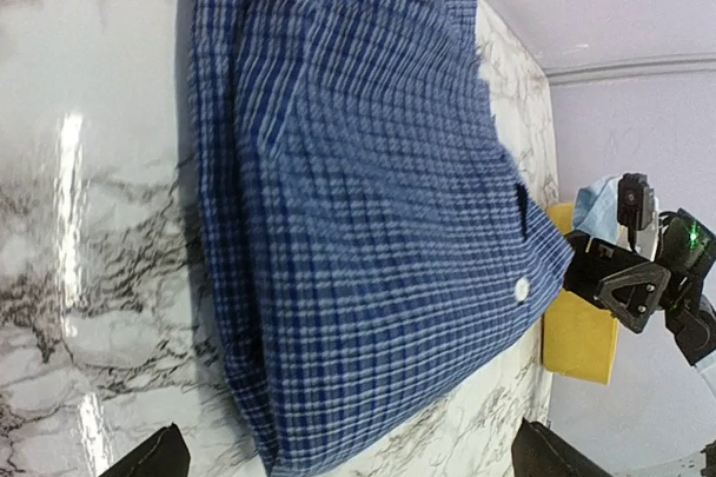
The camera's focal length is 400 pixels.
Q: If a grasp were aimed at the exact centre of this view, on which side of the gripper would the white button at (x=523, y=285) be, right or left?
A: right
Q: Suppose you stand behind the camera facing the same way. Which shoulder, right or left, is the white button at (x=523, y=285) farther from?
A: left
